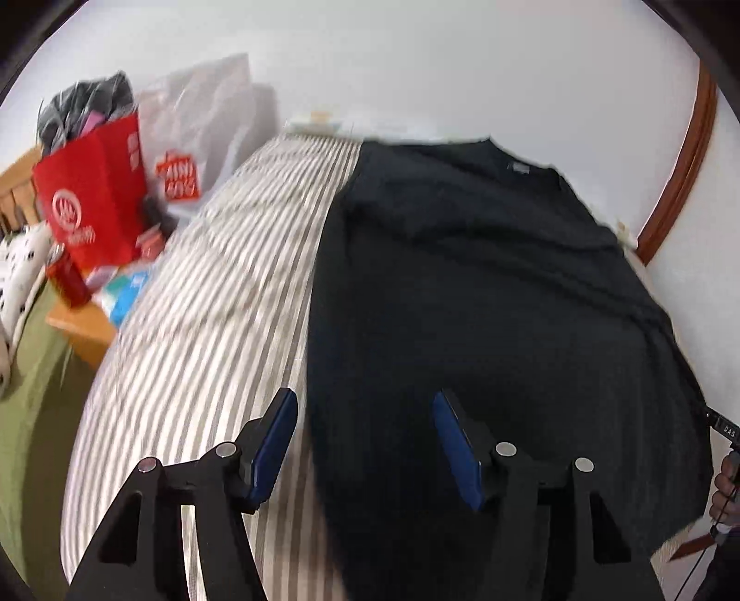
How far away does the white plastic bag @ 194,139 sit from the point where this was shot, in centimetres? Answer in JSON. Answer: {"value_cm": 32.1}
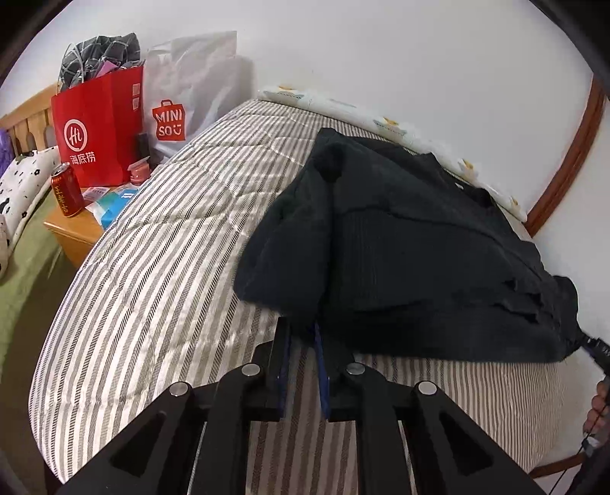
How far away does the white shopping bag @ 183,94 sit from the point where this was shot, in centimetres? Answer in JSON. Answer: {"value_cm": 33.6}
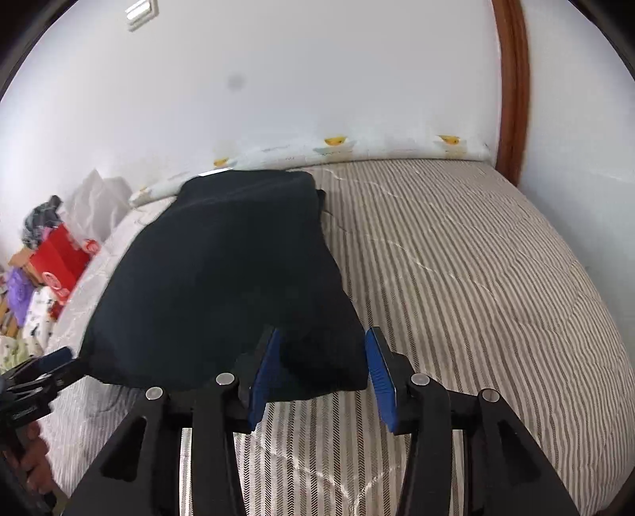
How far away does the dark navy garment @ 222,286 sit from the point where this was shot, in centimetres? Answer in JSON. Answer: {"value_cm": 17.0}
